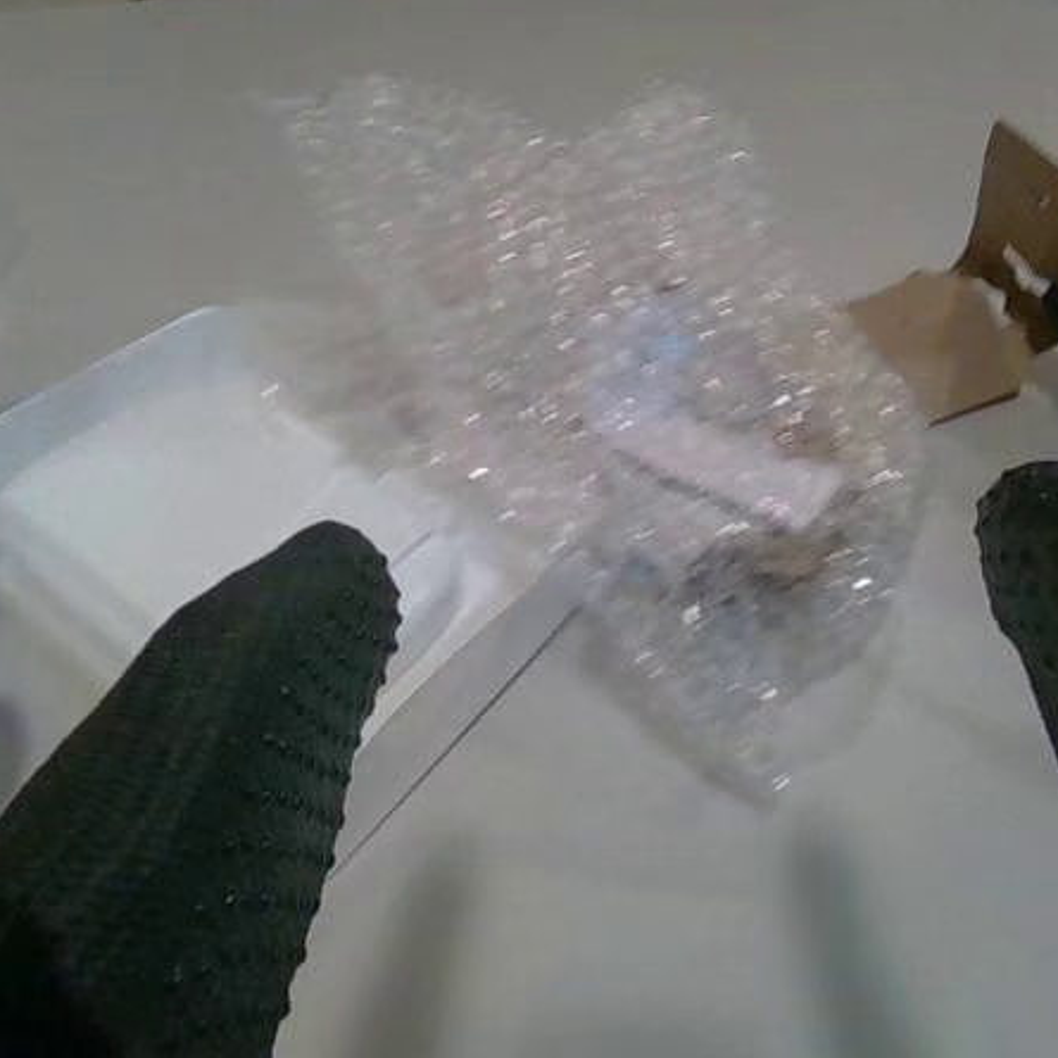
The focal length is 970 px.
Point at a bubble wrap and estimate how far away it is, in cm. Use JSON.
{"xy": [626, 369], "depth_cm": 25.6}
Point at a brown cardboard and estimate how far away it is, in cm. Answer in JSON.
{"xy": [1047, 224], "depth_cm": 31.1}
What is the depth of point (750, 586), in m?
0.233
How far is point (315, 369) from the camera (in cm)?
25.6
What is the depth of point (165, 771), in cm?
6.2
